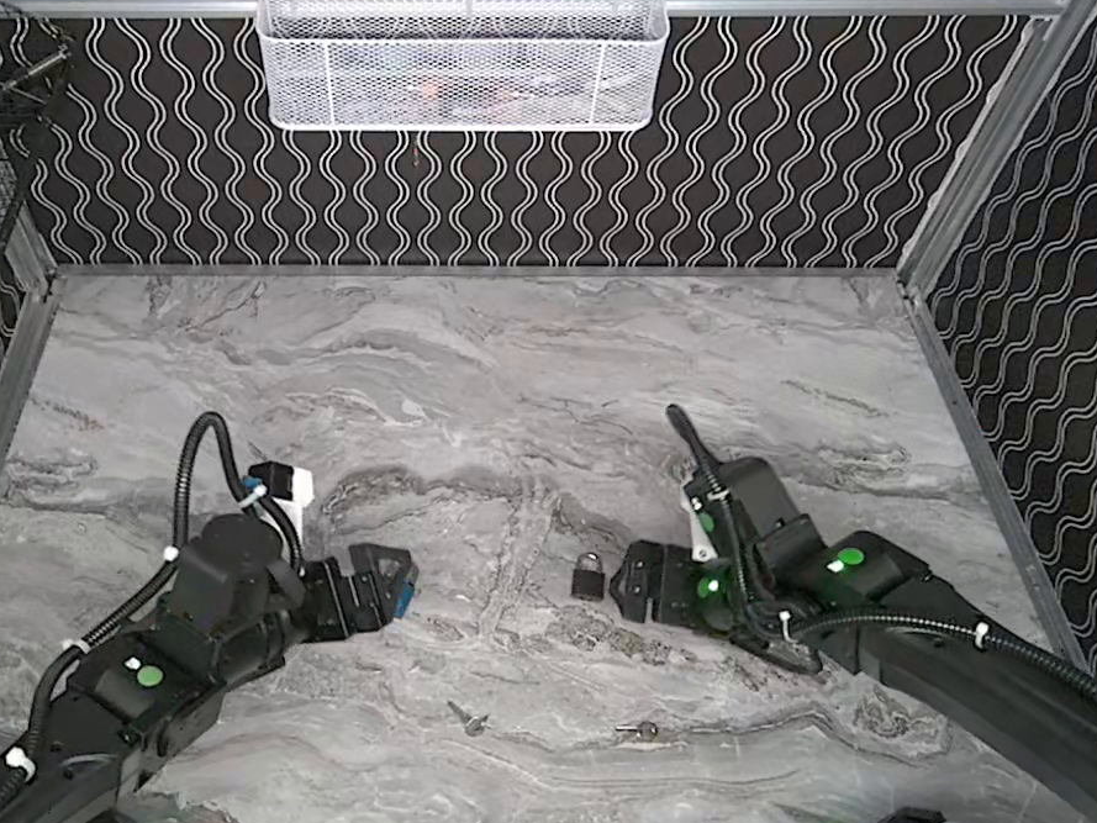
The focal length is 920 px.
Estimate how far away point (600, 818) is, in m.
0.813
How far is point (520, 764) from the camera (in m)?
0.838
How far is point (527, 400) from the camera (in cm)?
109.3
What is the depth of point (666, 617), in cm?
74.1
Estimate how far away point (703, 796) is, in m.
0.823
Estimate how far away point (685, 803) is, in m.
0.818
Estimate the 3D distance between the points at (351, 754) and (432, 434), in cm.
36.3
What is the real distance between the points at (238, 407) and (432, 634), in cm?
35.6
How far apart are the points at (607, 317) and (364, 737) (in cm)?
59.7
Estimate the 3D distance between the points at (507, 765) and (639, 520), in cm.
29.7
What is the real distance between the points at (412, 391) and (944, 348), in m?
0.703
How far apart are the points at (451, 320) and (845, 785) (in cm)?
65.7
